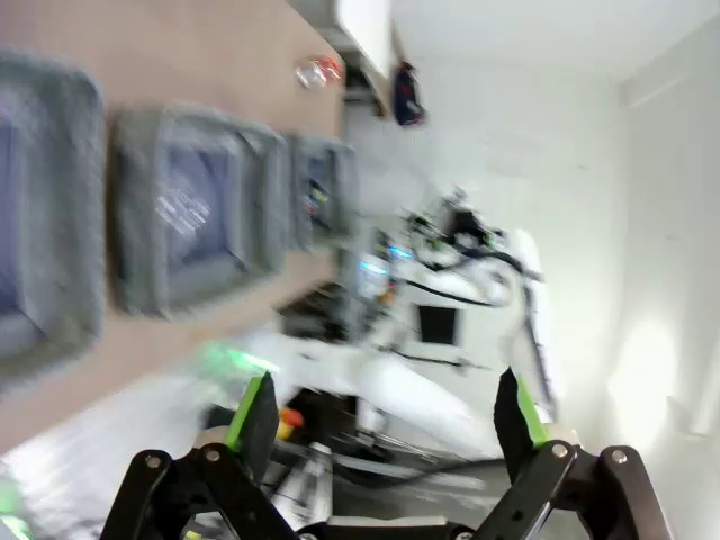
I'd like the distance from the camera to the surface at (469, 339). Measure in meters. Answer in JSON.
Answer: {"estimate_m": 3.62}
What's the camera depth reading for the surface at (428, 340) (meters)? Answer in JSON.
Answer: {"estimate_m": 3.13}
In this photo, does the surface at (372, 291) lie less than 1.1 m from the point the shot was taken from? Answer in JSON.
Answer: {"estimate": false}
Please determine how far apart the surface at (636, 411) and the surface at (469, 339) are. Measure in meters. Answer in JSON.
Answer: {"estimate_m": 1.64}
closer to camera: the surface at (143, 326) or the surface at (636, 411)? Answer in JSON.
Answer: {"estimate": "surface at (143, 326)"}
